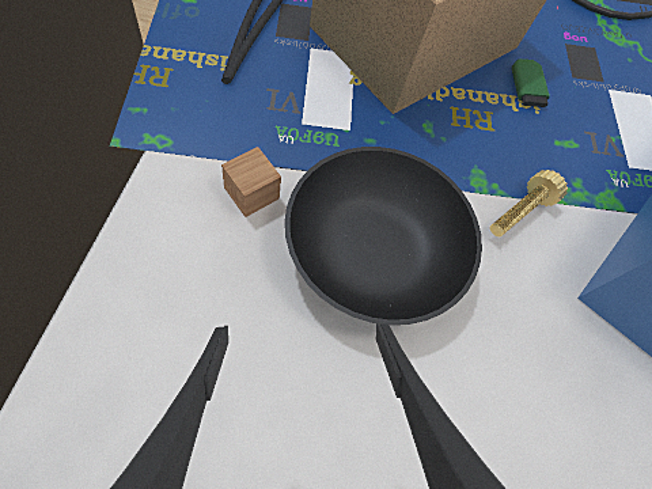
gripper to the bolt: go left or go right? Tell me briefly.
Right.
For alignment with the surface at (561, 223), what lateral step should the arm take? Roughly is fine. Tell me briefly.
18 cm to the right or so.
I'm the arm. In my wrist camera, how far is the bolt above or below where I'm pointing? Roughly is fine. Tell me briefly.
You need 2 cm up.
